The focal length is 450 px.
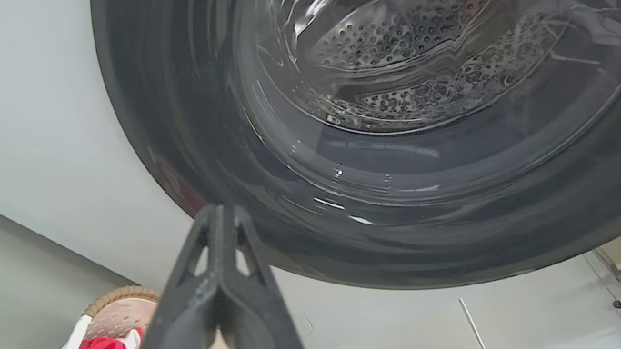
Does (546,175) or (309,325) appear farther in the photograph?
(309,325)

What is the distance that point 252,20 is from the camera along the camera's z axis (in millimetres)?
342

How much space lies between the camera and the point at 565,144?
1.369 feet

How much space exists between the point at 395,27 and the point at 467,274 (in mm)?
254

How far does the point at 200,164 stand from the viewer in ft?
1.238

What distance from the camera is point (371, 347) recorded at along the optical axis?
38.68 inches

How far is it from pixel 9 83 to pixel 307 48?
0.257 meters

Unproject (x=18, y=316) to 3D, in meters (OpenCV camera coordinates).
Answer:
(-0.322, 0.158, 0.428)

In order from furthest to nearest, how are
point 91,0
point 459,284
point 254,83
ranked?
point 459,284 > point 254,83 > point 91,0

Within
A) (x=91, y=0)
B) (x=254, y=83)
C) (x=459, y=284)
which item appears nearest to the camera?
(x=91, y=0)

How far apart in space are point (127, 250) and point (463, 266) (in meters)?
0.361

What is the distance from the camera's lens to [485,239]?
453 mm

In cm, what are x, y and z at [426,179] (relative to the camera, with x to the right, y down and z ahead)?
(10.8, 0.6, 45.2)

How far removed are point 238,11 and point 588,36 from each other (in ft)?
0.854

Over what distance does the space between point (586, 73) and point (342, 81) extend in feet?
0.606

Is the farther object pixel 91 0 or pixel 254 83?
pixel 254 83

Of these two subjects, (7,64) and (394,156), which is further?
(394,156)

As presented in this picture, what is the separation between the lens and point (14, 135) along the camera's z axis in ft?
1.223

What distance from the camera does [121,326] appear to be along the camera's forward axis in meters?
0.427

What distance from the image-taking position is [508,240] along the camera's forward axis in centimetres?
45.3

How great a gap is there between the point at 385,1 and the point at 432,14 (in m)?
0.038

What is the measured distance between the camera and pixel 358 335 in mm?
621

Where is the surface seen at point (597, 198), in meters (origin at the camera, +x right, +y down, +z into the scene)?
(0.239, 0.022, 0.422)
